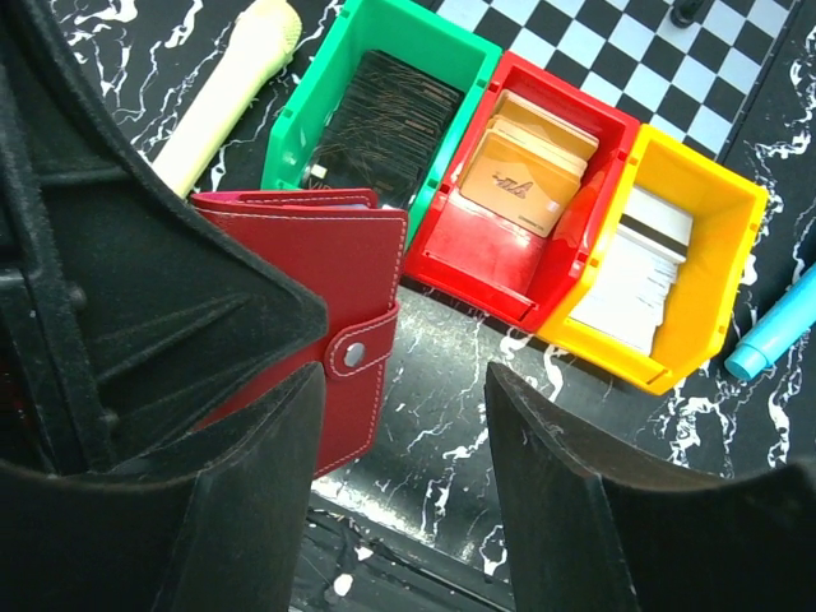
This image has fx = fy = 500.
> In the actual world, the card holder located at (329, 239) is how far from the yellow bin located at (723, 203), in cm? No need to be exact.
approx. 39 cm
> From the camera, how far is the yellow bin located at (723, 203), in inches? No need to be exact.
approx. 16 in
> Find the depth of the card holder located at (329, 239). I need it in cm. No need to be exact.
approx. 16 cm
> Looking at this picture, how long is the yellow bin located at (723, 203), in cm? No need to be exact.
approx. 18 cm
